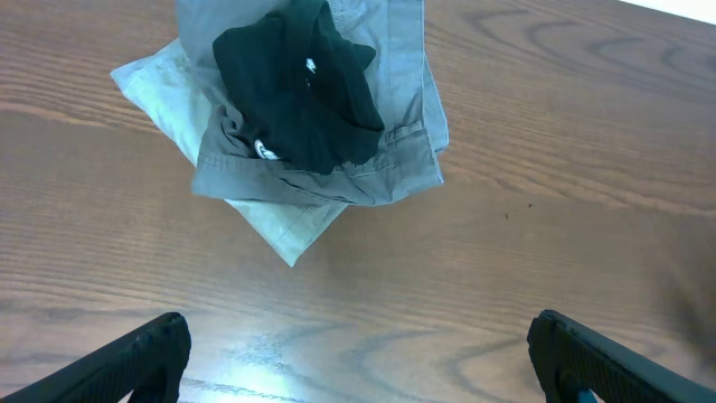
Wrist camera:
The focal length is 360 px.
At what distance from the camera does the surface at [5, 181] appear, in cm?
36.7 cm
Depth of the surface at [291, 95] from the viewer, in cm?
34.0 cm
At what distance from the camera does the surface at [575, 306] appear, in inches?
17.6 in
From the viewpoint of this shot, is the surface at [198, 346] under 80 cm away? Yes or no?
yes
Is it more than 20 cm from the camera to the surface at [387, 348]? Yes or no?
yes
